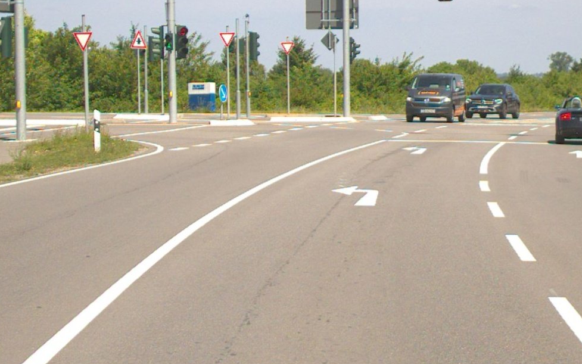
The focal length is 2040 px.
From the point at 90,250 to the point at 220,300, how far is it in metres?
4.14

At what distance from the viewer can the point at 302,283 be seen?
610 inches

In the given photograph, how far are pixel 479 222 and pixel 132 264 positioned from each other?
650 cm

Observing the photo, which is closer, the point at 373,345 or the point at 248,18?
the point at 373,345

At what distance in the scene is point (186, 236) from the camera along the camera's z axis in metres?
20.0

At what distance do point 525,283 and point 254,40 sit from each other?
55933mm

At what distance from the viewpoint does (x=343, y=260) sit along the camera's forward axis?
17.6 metres

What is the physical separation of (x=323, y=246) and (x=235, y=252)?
1.16 meters

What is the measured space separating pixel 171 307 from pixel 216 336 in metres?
1.75

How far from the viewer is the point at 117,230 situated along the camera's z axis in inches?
818

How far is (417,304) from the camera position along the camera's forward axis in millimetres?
14160

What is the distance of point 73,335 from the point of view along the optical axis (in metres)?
12.3

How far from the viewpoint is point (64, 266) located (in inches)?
672

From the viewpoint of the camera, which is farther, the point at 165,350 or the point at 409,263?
the point at 409,263

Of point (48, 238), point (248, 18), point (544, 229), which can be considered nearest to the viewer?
point (48, 238)

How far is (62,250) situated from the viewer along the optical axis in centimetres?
1826

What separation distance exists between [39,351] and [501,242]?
350 inches

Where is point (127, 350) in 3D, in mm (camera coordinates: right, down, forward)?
(-934, 956, 11692)

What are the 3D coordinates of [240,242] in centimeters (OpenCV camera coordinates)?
(-47, 56, 1932)

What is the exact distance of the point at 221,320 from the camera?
1326 cm

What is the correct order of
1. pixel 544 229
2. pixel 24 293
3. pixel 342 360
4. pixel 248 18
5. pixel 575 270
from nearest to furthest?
pixel 342 360, pixel 24 293, pixel 575 270, pixel 544 229, pixel 248 18

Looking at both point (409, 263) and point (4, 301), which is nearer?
point (4, 301)

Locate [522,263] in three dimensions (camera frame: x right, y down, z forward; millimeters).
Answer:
(1979, 687, 17419)
